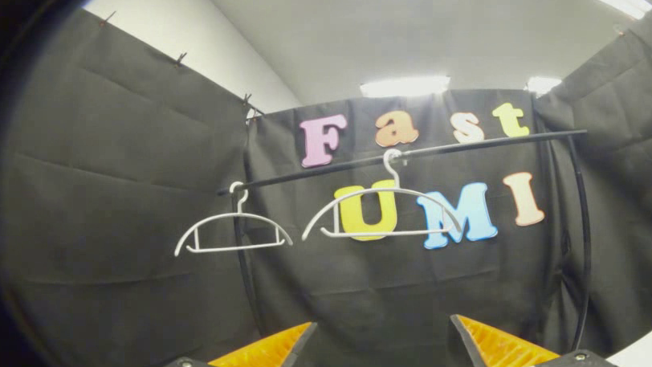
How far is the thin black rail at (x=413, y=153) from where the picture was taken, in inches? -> Around 21.5 in.
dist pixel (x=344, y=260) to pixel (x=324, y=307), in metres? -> Around 0.279 m.
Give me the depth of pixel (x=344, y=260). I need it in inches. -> Around 44.0 in.
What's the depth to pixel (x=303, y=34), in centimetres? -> Around 216.6 cm.
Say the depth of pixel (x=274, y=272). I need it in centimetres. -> Around 118.3 cm.
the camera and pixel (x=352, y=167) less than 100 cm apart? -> Yes.
